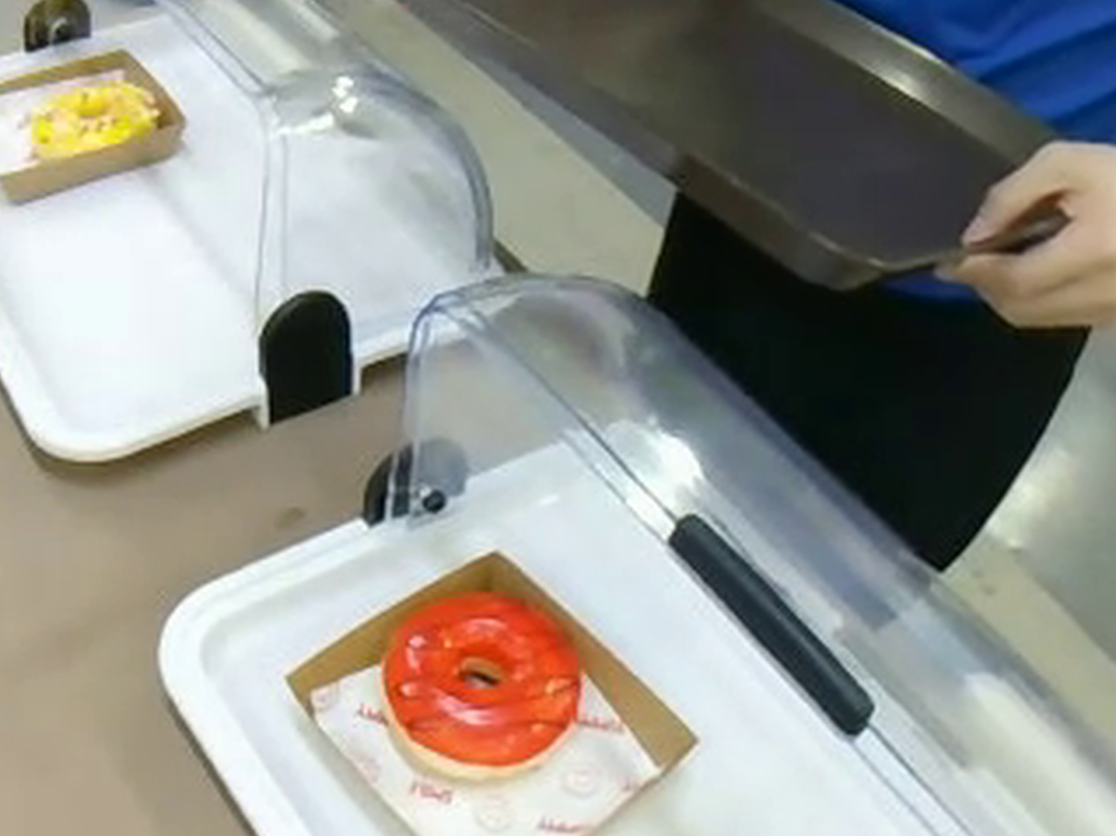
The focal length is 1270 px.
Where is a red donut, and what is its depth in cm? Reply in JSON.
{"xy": [481, 669], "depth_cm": 57.0}
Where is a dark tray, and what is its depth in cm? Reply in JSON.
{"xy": [816, 127], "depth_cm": 64.3}
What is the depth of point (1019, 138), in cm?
66.7
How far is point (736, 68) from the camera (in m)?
0.680
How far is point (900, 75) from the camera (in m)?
0.702
